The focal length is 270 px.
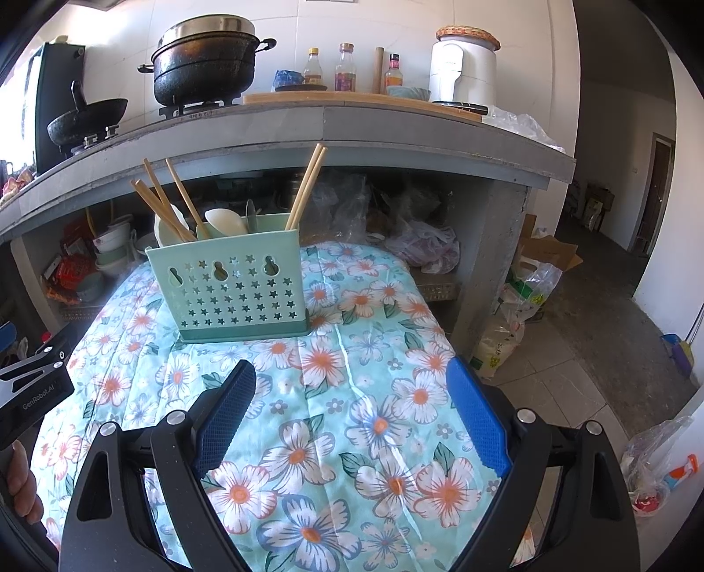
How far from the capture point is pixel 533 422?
2.36 inches

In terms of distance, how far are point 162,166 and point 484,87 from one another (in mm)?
869

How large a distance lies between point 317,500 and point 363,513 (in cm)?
4.0

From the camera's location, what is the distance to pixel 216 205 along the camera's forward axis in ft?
2.587

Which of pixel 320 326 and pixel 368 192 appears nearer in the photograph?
pixel 320 326

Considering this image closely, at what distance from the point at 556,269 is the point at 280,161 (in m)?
0.828

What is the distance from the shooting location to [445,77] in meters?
0.581

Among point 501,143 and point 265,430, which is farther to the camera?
point 501,143

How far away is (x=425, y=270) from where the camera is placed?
722 millimetres

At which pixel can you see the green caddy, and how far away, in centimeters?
(233,291), 29.5 centimeters

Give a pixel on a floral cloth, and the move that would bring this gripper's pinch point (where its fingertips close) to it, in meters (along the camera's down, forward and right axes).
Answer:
[308,440], offset (0.103, 0.095, -0.039)

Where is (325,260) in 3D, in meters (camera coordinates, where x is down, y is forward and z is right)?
(-0.055, 0.495, -0.042)

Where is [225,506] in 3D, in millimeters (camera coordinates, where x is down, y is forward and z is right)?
(183, 157, -105)

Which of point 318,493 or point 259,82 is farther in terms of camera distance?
point 259,82

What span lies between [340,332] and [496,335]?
723 millimetres

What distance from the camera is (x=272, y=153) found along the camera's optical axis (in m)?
0.401

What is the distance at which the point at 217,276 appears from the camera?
11.06 inches

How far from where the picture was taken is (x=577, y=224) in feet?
9.431

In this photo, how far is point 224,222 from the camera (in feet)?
0.871
